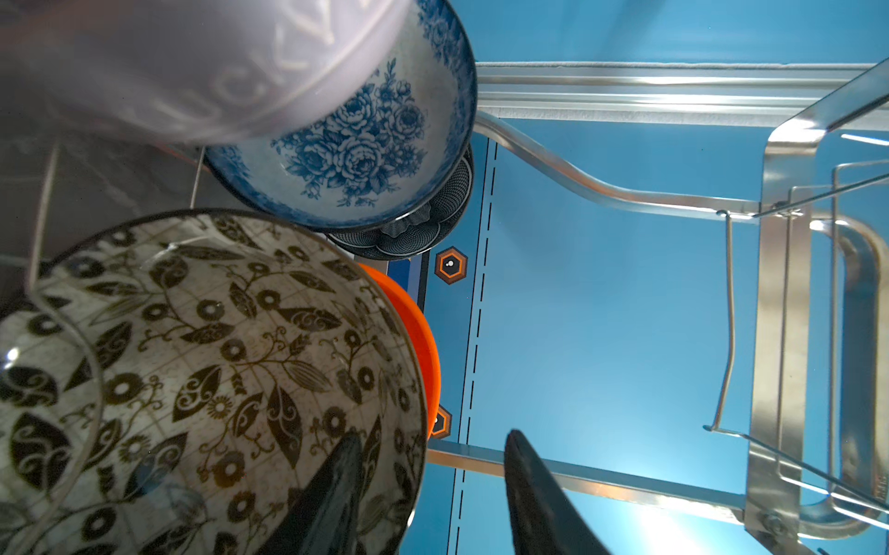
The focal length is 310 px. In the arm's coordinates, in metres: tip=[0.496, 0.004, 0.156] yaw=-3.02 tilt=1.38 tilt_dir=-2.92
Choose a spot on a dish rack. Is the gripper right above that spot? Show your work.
Dish rack: at (779, 521)
Spot straight below the gripper: (404, 443)
Error right in the picture ≈ 0.103 m
Error up in the picture ≈ -0.127 m
Picture right, in the arm's axes = (cos(yaw), sin(yaw)) = (cos(-3.02), sin(-3.02)) = (-0.993, -0.121)
Picture up, in the arm's axes = (-sin(yaw), cos(yaw)) = (0.121, -0.993)
Move = error right × picture right + error up × picture up = 0.103 × (-0.993, -0.121) + (-0.127) × (0.121, -0.993) = (-0.118, 0.114) m
Goal = tip + move = (0.496, 0.004) + (-0.118, 0.114) = (0.378, 0.118) m
Length of the move = √((-0.118)² + 0.114²) = 0.164 m
Lined up (within 0.02 m)? 0.164 ≥ 0.02, so no
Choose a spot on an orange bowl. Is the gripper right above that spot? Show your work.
Orange bowl: at (418, 324)
Spot straight below the gripper: (404, 443)
Error right in the picture ≈ 0.061 m
Error up in the picture ≈ 0.003 m
Picture right, in the arm's axes = (cos(yaw), sin(yaw)) = (cos(-3.02), sin(-3.02)) = (-0.993, -0.121)
Picture up, in the arm's axes = (-sin(yaw), cos(yaw)) = (0.121, -0.993)
Move = error right × picture right + error up × picture up = 0.061 × (-0.993, -0.121) + 0.003 × (0.121, -0.993) = (-0.060, -0.010) m
Goal = tip + move = (0.496, 0.004) + (-0.060, -0.010) = (0.436, -0.006) m
Length of the move = √((-0.060)² + (-0.010)²) = 0.061 m
Lined up (within 0.02 m)? 0.061 ≥ 0.02, so no
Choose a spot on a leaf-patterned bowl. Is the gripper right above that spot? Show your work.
Leaf-patterned bowl: at (254, 349)
Spot straight below the gripper: (404, 443)
Error right in the picture ≈ 0.024 m, after correcting for the viewing angle (in raw pixels, the point is left of the landing spot)
Error up in the picture ≈ 0.006 m
Picture right, in the arm's axes = (cos(yaw), sin(yaw)) = (cos(-3.02), sin(-3.02)) = (-0.993, -0.121)
Picture up, in the arm's axes = (-sin(yaw), cos(yaw)) = (0.121, -0.993)
Move = error right × picture right + error up × picture up = 0.024 × (-0.993, -0.121) + 0.006 × (0.121, -0.993) = (-0.023, -0.009) m
Goal = tip + move = (0.496, 0.004) + (-0.023, -0.009) = (0.473, -0.005) m
Length of the move = √((-0.023)² + (-0.009)²) = 0.025 m
Lined up (within 0.02 m)? 0.025 ≥ 0.02, so no
